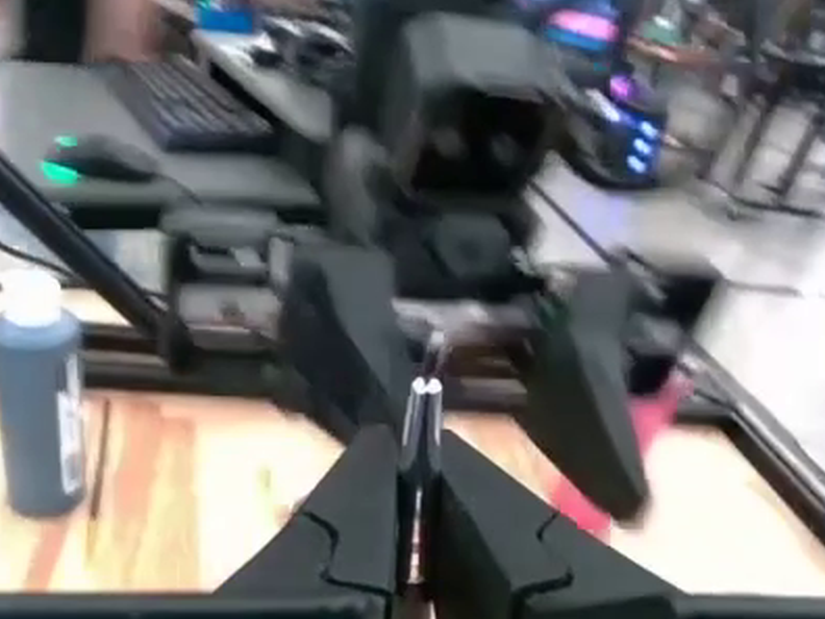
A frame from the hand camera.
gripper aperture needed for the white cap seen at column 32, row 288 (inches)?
about 1.2 in
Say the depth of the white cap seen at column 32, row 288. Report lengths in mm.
about 374 mm
